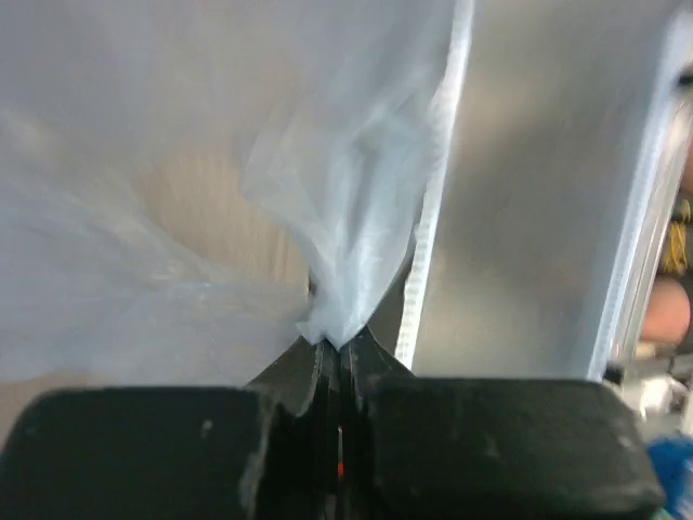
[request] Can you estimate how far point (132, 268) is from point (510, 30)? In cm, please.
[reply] Around 39.0 cm
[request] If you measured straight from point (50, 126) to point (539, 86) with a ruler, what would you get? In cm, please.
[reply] Around 42.8 cm
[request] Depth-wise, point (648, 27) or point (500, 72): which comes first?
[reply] Point (500, 72)
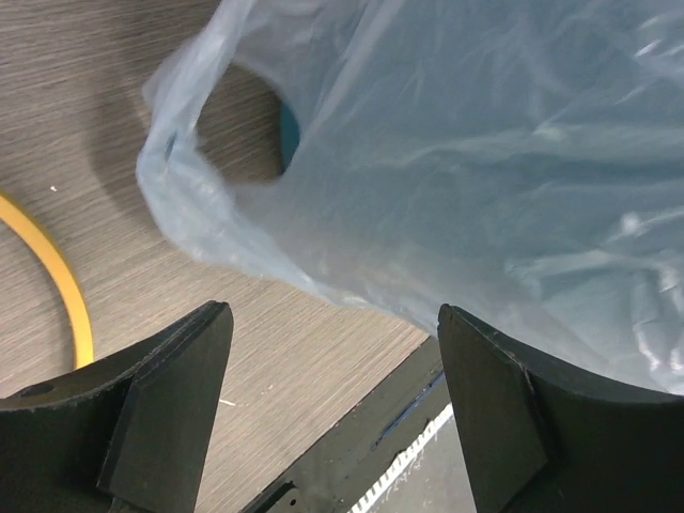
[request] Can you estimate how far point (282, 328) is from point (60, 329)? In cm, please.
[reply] Around 15.6 cm
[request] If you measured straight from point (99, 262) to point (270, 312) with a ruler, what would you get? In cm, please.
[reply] Around 13.0 cm
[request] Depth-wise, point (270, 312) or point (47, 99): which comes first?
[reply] Point (47, 99)
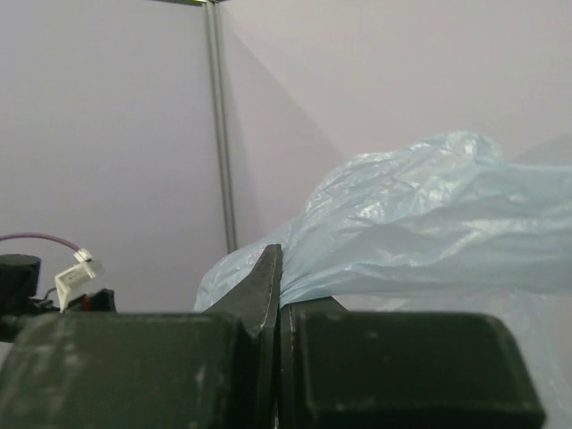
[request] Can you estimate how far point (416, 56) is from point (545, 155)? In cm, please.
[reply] Around 25.4 cm
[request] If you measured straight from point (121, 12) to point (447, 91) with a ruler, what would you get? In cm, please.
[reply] Around 71.3 cm
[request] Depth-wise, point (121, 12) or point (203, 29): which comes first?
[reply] Point (121, 12)
